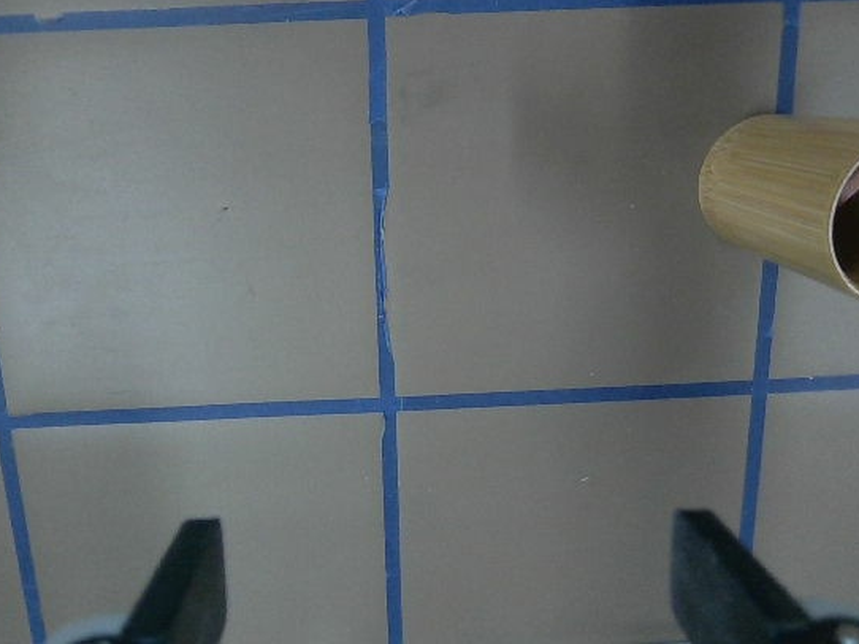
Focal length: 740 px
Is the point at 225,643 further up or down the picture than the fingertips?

In the picture, the point at 225,643 appears further down.

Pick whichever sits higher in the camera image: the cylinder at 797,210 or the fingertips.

In the camera image, the cylinder at 797,210 appears higher than the fingertips.

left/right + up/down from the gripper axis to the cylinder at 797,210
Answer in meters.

Move 0.177 m right and 0.062 m up.

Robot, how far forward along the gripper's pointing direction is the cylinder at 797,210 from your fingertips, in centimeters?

Approx. 19.0 cm.

